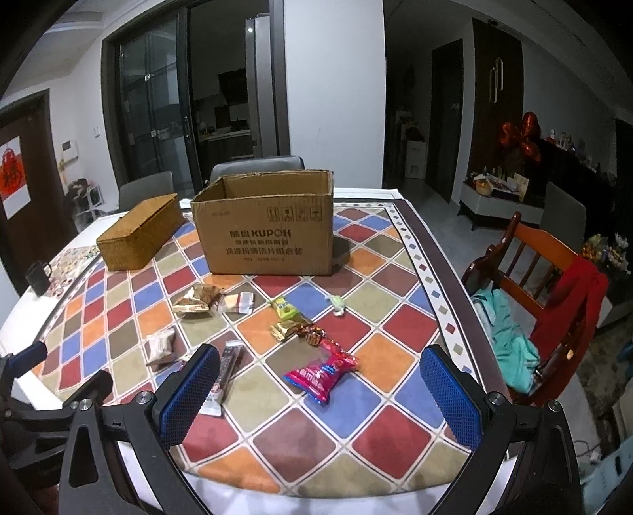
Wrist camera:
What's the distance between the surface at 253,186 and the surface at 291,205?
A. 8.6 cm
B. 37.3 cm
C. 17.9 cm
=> C
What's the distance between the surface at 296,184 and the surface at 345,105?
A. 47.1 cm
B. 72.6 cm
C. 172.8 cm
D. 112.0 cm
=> D
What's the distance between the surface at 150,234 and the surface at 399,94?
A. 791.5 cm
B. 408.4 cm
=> B
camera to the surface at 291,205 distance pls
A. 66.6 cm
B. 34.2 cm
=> B
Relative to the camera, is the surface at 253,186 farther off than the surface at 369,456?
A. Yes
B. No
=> A
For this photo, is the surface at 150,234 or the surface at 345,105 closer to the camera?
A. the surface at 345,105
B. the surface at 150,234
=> B
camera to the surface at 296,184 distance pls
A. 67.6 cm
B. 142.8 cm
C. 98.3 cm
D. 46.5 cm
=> D
